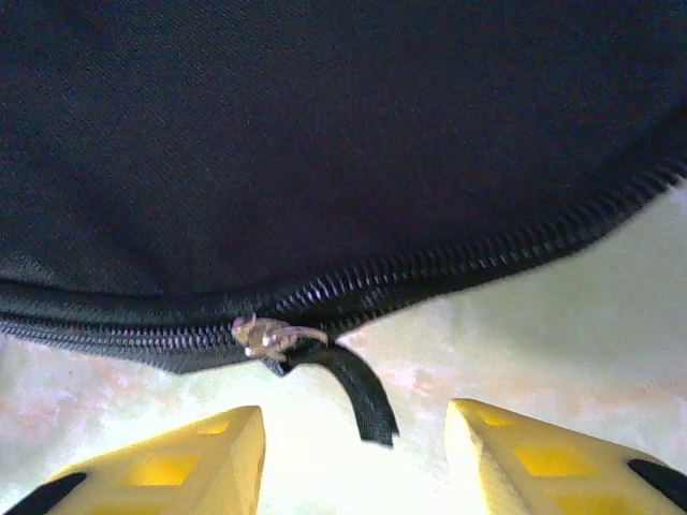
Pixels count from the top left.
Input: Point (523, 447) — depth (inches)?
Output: about 2.8 inches
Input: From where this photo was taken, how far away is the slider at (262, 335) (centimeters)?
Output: about 7.9 centimeters
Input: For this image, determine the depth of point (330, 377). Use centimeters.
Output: about 16.9 centimeters
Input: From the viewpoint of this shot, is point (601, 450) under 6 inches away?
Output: yes
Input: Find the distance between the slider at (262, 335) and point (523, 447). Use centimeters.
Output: about 5.0 centimeters
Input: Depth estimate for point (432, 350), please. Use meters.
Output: about 0.157 meters
